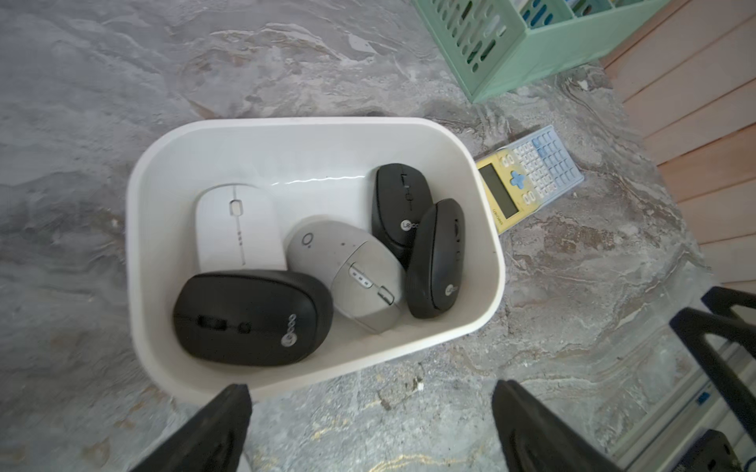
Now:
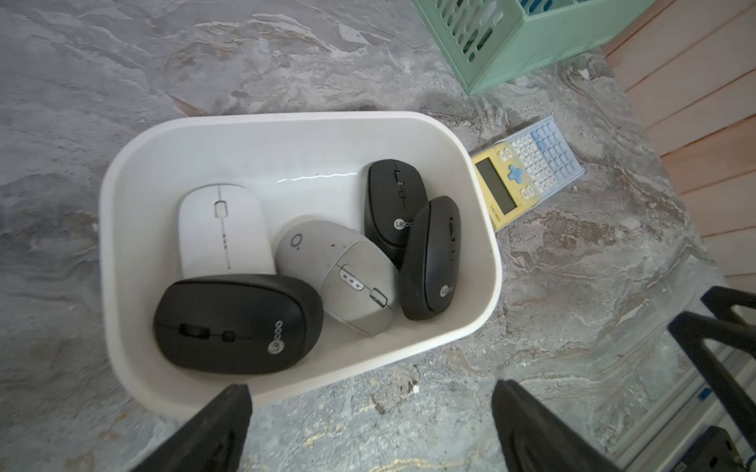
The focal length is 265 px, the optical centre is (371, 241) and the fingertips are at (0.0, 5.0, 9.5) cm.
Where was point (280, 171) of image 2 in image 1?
[292, 172]
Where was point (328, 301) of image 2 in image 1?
[337, 297]
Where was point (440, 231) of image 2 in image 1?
[446, 232]
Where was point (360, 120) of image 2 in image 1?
[369, 125]
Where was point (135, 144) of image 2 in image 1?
[160, 144]
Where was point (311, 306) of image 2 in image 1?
[322, 301]
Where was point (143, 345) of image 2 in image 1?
[164, 335]
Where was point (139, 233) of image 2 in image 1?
[160, 228]
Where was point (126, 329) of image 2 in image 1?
[150, 319]
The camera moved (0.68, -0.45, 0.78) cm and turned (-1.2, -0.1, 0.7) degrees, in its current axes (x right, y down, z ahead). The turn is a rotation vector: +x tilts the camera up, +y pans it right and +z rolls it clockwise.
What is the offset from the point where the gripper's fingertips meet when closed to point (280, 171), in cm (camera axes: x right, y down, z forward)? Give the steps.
In image 1: (292, 172)
Lens distortion: small
With the camera's turn undone = (292, 172) rotated by (1.2, 0.1, -0.7) degrees = (291, 167)
Disparity in x = 291 - 280 = 11 px
Pixels from centre = 291 - 371 = -80 px
Depth = (focal length * move right - pixels from centre * move ahead) / disparity = (265 * 0.68 - (-80) * 0.78) / 11 = (180.2 - (-62.4)) / 11 = 242.6 / 11 = 22.1 cm
Right of the camera ~ -7.5 cm
Down from the camera ~ -5.4 cm
From the fingertips = (right, down, depth) - fingertips = (-7.5, -5.4, 22.1) - (0.0, 5.0, 9.5) = (-7.5, -10.4, 12.6) cm
Between the fingers? no
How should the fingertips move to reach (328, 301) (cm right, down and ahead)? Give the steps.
In image 1: (337, 297)
Lens distortion: small, but non-square pixels can throw off triangulation
Depth ~ 18.8 cm
Right of the camera ~ -3.1 cm
Down from the camera ~ 4.0 cm
From the fingertips = (right, down, depth) - fingertips = (-3.1, 4.0, 18.8) - (0.0, 5.0, 9.5) = (-3.1, -1.0, 9.3) cm
Between the fingers? no
